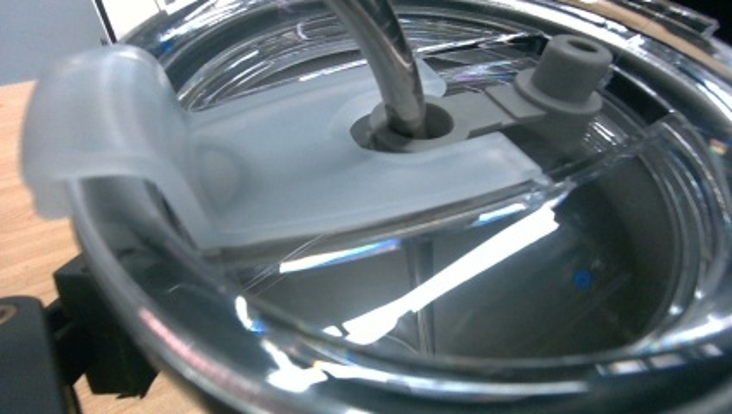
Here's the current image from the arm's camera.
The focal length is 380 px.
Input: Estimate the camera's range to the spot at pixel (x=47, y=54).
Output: 1367 mm
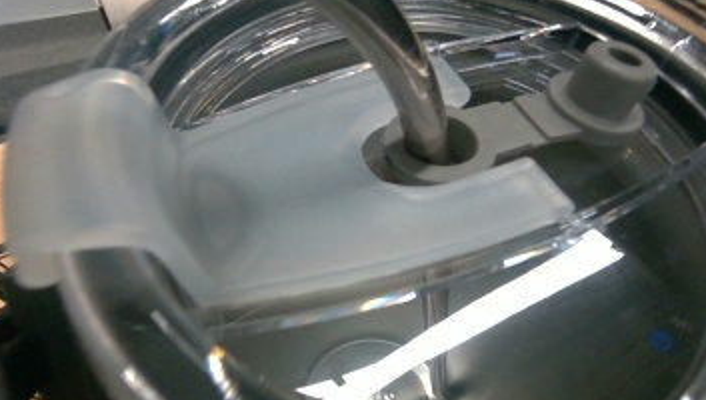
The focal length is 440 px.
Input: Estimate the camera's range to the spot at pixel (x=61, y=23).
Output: 1386 mm
